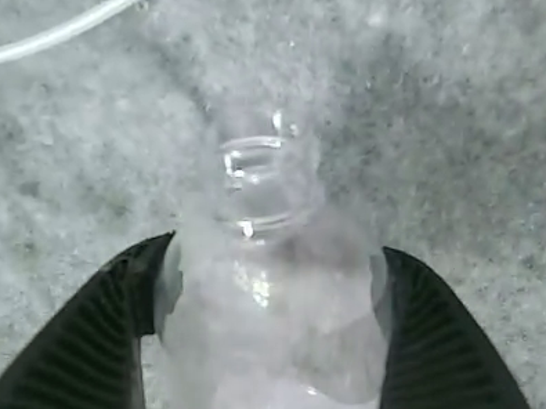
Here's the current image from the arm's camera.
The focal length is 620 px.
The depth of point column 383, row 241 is 15.2 cm.
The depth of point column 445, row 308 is 10.8 cm.
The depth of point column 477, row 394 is 9.0 cm.
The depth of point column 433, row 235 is 15.1 cm.
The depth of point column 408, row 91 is 13.3 cm.
